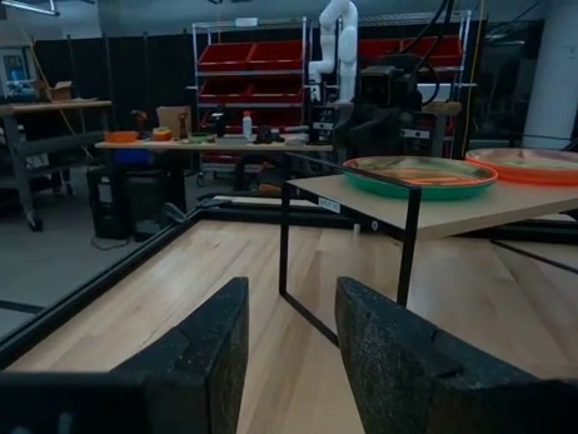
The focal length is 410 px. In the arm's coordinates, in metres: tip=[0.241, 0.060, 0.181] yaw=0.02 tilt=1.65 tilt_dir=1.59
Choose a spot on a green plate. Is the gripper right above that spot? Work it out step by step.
Green plate: pixel (438, 169)
Where the gripper would land: below the picture
Error right in the picture ≈ 0.199 m
Error up in the picture ≈ 0.386 m
Picture right, in the arm's axes = (cos(yaw), sin(yaw)) = (cos(0.02), sin(0.02)) = (1.000, 0.020)
Picture up, in the arm's axes = (-sin(yaw), cos(yaw)) = (-0.020, 1.000)
Move = error right · picture right + error up · picture up = 0.199 · (1.000, 0.020) + 0.386 · (-0.020, 1.000) = (0.191, 0.390) m
Goal = tip + move = (0.241, 0.060) + (0.191, 0.390) = (0.432, 0.450) m
Distance to move = √(0.191² + 0.390²) = 0.434 m
Lined up (within 0.02 m)? 0.434 ≥ 0.02, so no
